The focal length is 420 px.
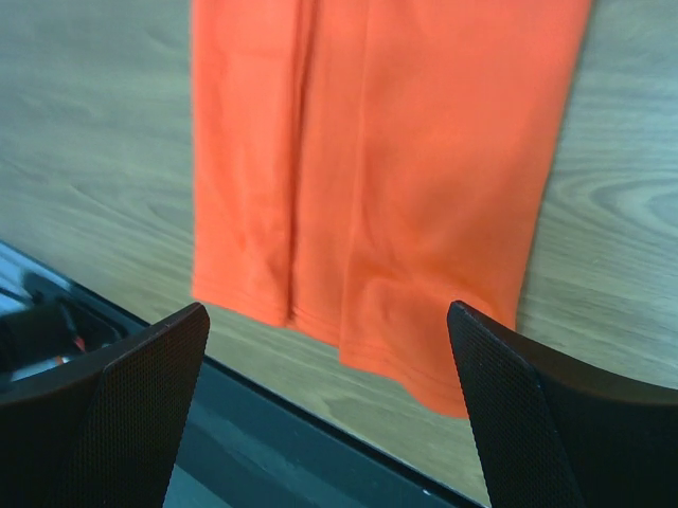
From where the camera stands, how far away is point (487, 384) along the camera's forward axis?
0.360ft

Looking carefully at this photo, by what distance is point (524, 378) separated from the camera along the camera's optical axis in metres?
0.087

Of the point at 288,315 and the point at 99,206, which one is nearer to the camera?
the point at 288,315

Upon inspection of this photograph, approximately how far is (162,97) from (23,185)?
270 mm

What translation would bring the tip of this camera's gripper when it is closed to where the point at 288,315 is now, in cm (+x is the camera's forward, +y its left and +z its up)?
(13.4, 3.0, -2.1)

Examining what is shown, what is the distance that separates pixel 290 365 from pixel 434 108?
7.81 inches

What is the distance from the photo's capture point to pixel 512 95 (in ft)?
0.640

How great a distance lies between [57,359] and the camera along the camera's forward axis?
1.430 feet

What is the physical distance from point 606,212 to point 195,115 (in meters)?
0.262

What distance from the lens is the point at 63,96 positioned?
1.295 feet

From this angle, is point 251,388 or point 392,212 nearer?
point 392,212

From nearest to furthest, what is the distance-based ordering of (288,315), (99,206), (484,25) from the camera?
1. (484,25)
2. (288,315)
3. (99,206)

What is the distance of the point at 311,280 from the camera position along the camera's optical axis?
271 mm

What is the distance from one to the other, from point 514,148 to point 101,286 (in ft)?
1.324

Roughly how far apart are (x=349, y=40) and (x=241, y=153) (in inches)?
3.99

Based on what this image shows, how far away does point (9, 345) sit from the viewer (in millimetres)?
390

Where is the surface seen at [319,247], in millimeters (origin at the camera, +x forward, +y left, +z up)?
(264, 14, 6)

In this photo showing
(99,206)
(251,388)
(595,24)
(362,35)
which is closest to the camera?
(595,24)

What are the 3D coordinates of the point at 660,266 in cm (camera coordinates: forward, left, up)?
(17.8, -13.8, -0.4)

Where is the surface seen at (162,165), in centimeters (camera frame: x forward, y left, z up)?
(33.6, 14.6, 7.4)

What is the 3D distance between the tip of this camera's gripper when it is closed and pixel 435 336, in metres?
0.095

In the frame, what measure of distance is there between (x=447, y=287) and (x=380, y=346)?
0.180 ft

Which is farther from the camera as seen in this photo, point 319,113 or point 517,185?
point 319,113

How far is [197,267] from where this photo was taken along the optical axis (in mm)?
321

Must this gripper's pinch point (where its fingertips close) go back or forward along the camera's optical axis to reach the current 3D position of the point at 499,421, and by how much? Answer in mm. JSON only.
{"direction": "back", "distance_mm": 47}

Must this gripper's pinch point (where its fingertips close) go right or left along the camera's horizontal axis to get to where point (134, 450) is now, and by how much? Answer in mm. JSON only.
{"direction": "left", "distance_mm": 43}

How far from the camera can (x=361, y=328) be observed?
250 millimetres
